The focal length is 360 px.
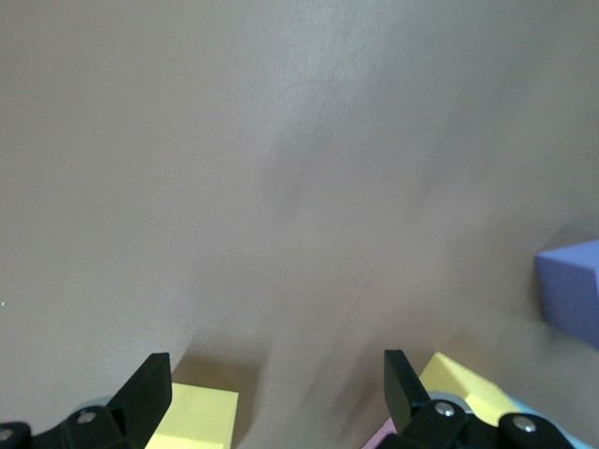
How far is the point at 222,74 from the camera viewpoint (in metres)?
0.269

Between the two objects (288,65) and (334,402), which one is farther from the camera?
(334,402)

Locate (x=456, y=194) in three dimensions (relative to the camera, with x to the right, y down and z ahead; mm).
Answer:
(121, -25, 281)

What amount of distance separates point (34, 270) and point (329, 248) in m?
0.233

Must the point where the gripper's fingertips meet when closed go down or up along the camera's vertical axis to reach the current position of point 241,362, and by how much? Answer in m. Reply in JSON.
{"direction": "down", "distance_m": 0.051}

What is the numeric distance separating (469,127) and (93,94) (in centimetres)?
28.6

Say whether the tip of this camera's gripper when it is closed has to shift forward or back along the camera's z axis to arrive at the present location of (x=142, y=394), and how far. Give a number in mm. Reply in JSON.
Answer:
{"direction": "back", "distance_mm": 42}

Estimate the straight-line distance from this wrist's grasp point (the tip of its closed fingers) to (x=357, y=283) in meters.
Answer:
0.135

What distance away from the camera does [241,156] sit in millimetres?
276

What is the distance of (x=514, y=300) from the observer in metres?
0.292

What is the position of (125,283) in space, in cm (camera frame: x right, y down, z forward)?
(-13.9, 4.6, 28.5)

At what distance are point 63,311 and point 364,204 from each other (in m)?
0.253

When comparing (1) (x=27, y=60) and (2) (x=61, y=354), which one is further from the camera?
(2) (x=61, y=354)

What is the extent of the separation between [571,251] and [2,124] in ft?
1.453

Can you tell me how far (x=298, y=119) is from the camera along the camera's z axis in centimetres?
27.4

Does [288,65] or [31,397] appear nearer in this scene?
[288,65]

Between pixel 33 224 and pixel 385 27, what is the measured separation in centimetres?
30.9

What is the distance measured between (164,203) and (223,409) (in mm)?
162

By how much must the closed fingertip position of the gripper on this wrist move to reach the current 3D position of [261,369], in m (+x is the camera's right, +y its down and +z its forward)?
(-0.022, 0.056, 0.129)

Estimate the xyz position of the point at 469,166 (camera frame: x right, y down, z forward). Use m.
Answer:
(0.130, -0.046, 0.280)

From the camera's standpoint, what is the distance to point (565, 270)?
25.8 cm

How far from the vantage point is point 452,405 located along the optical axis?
0.343 feet

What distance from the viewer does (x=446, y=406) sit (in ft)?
0.342

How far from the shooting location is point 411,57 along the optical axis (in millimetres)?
270

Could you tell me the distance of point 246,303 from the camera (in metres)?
0.287
